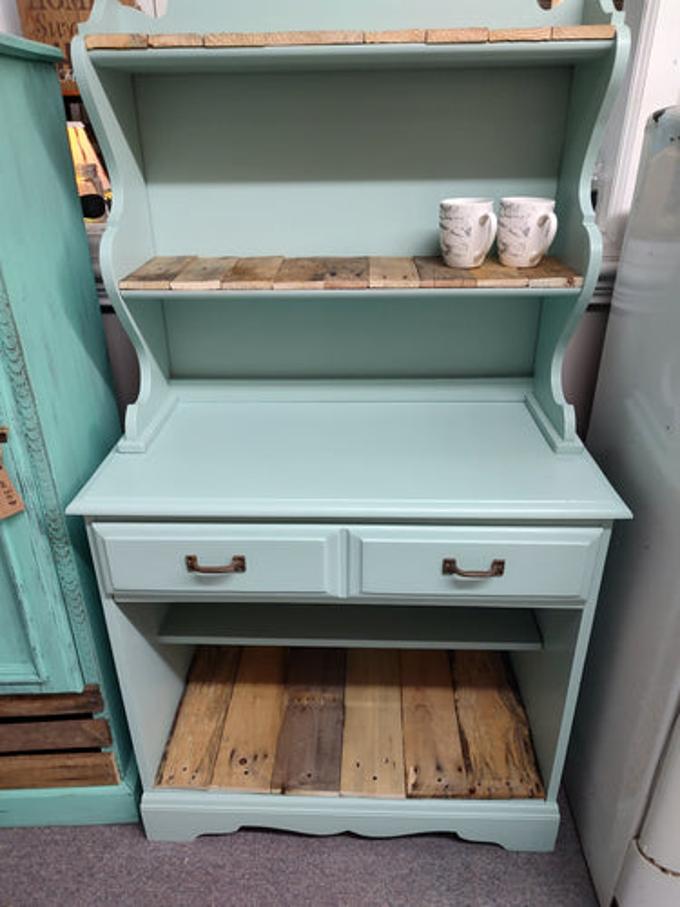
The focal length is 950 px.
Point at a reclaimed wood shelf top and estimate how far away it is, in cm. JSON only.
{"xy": [343, 39], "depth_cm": 135.2}
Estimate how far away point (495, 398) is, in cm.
174.3
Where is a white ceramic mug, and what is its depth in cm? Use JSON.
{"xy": [466, 231], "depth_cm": 147.9}
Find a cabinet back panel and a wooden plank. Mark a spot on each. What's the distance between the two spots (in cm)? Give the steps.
Cabinet back panel: pixel (341, 155), depth ~ 161.1 cm
Wooden plank: pixel (283, 39), depth ~ 135.6 cm
Gap across the image ~ 12.0 cm
Depth gap = 161.1 - 135.6 = 25.5 cm
Straight-line distance = sqrt(gap across the image**2 + depth gap**2) = sqrt(12.0**2 + 25.5**2) = 28.2 cm
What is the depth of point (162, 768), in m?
1.771
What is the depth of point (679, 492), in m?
1.399
